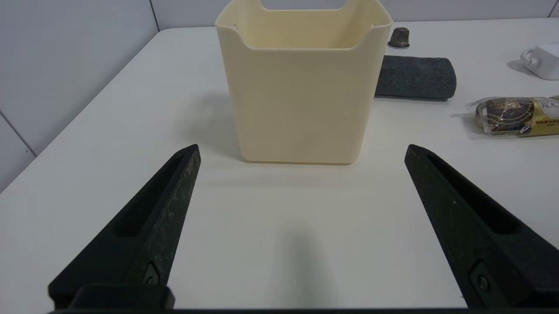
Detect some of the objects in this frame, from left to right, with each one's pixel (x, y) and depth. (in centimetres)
cream plastic bin: [302, 83], 20.3 cm
brown coffee capsule: [399, 38], 46.0 cm
rolled dark gray towel: [435, 78], 32.6 cm
packaged snack: [519, 116], 27.3 cm

